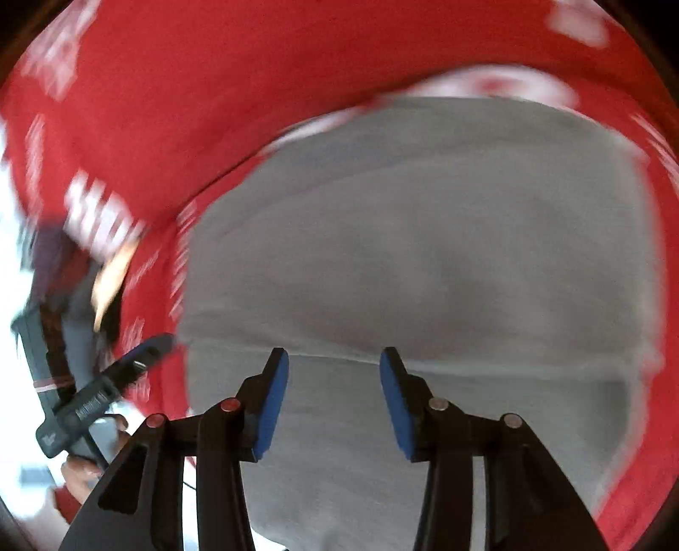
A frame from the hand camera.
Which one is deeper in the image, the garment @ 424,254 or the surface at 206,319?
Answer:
The surface at 206,319.
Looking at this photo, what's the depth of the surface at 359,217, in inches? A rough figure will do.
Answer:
7 inches.
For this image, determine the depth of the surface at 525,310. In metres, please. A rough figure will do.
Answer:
0.12 metres.
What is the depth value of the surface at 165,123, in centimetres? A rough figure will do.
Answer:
19 centimetres.
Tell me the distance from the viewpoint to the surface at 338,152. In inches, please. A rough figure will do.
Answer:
8 inches.
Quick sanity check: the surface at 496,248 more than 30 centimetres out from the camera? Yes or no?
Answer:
No.
